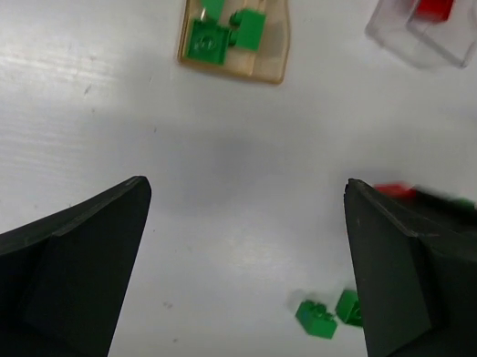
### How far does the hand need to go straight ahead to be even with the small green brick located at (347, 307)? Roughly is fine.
Approx. 3 centimeters.

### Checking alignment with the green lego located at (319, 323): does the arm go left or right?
Right.

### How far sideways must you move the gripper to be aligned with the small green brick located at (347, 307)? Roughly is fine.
Right: 11 centimeters.

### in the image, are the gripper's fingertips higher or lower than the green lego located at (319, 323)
The gripper's fingertips are higher in the image.

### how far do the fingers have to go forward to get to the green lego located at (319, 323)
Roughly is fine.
Approx. 1 centimeter.

